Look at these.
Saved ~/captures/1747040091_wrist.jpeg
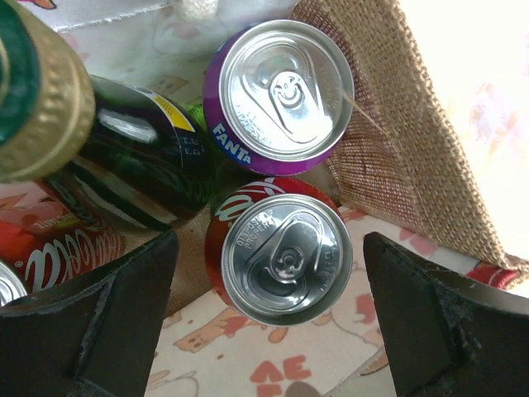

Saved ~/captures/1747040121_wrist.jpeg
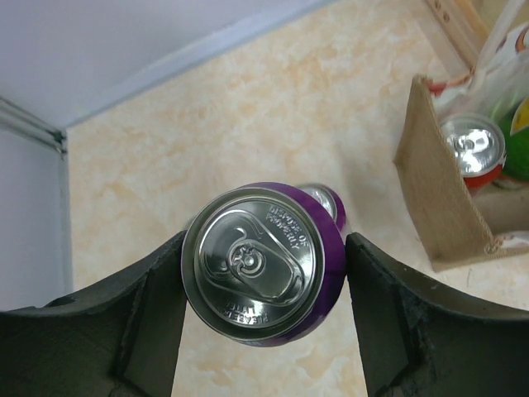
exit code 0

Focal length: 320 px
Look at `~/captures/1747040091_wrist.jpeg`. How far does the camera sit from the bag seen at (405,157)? 0.125 m
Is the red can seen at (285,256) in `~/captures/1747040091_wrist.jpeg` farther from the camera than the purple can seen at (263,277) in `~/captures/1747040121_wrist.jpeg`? Yes
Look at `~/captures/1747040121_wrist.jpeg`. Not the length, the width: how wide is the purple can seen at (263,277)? 0.060 m
